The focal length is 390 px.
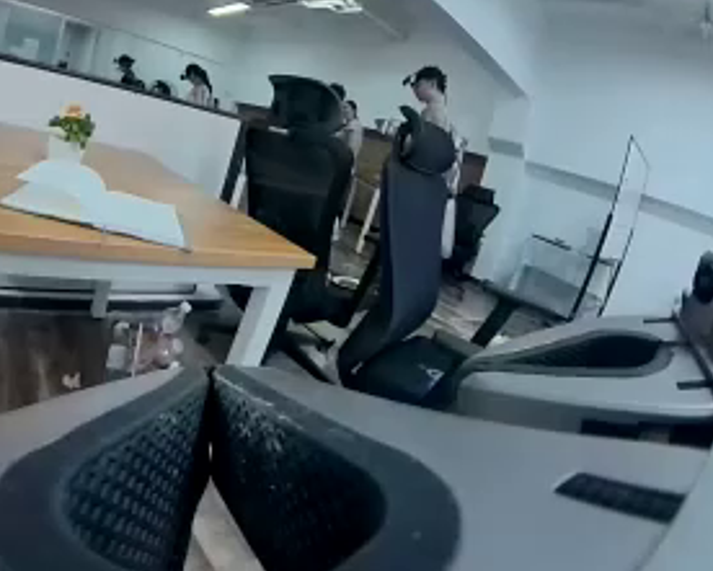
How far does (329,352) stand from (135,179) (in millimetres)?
1189

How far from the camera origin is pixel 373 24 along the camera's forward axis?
15.802 feet

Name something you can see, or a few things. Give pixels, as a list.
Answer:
- notebook [99, 205]

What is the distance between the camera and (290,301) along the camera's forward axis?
1390 millimetres

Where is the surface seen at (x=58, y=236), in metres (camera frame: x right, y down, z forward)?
(-0.380, -0.047, 0.405)

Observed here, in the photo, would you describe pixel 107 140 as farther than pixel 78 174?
Yes

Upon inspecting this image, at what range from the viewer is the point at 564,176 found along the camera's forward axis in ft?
13.450

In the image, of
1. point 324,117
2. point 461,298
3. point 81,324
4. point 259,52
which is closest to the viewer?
point 324,117

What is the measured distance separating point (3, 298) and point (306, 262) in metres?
1.341

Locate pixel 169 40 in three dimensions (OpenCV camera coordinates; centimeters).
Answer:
(-242.8, -340.4, 425.1)

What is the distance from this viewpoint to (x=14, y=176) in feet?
1.644

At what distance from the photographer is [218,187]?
5.473 feet

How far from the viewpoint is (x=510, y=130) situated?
4.290 meters

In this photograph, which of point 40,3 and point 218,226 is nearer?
point 218,226

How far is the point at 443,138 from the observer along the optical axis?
47.12 inches

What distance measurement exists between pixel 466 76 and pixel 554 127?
121.0 cm

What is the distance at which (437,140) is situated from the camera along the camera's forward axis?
1.179 metres

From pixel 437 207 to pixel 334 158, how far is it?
381 millimetres
